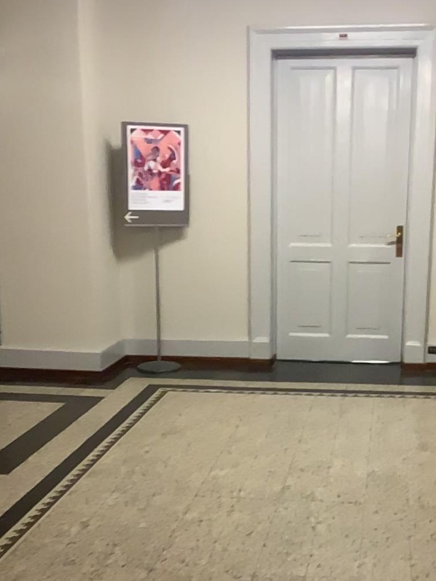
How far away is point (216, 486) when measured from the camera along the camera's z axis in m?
4.38

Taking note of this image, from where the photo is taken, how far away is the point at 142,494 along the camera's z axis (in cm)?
428

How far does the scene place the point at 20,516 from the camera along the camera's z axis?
404cm

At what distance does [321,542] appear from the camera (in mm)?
3707
